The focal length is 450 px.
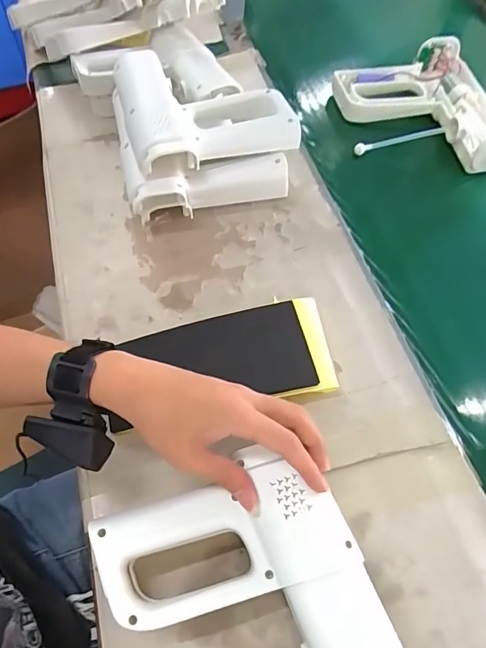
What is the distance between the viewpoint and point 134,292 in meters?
0.503

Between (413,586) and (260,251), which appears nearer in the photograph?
(413,586)

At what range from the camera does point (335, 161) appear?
0.685 meters

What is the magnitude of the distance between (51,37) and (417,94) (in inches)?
20.97

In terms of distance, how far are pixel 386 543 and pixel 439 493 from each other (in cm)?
6.5

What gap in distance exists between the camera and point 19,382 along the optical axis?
0.329 m

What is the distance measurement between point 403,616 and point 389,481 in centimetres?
10.5

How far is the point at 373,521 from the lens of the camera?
0.385 meters

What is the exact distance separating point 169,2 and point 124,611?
2.275 feet

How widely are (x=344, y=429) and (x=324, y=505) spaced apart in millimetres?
112

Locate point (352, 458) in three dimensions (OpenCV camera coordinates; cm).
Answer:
(9.5, 12.5, 41.4)

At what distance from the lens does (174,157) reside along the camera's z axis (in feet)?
1.637

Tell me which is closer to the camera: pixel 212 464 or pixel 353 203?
pixel 212 464

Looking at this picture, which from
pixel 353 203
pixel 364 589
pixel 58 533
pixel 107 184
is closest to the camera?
pixel 364 589

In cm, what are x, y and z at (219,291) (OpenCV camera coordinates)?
(-3.1, -3.3, 51.0)

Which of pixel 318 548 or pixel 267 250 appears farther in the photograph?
pixel 267 250

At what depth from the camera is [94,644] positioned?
1.401ft

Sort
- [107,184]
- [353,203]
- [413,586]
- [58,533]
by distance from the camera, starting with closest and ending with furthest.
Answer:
[413,586], [58,533], [107,184], [353,203]

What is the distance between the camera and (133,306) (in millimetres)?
491

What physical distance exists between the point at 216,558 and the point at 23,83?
125.0 centimetres

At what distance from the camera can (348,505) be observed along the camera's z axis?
1.280 feet

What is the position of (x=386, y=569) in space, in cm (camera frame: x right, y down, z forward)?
(11.4, 20.1, 36.6)

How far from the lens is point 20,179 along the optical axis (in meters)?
1.095
